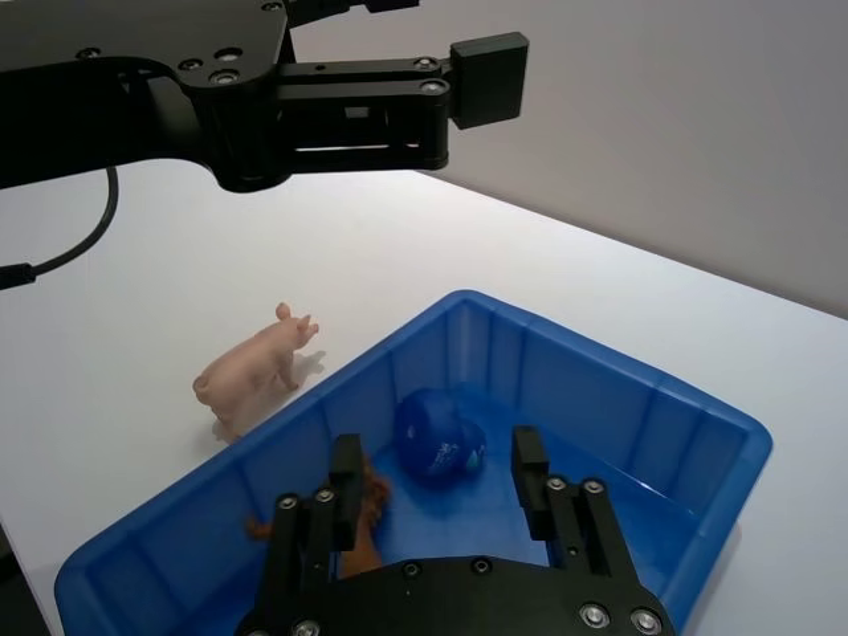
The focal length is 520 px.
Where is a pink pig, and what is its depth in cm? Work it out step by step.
Position in the image: (228, 384)
Endpoints: (212, 412), (312, 325)
Size in pixels = sqrt((312 - 212)^2 + (412 - 325)^2) = 133 px
Physical size: about 8.5 cm
Distance from the camera = focal length * physical size / size in pixels = 520 * 8.5 / 133 = 33.2 cm
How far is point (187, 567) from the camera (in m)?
0.229
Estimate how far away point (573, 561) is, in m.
0.125
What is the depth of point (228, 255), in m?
0.498
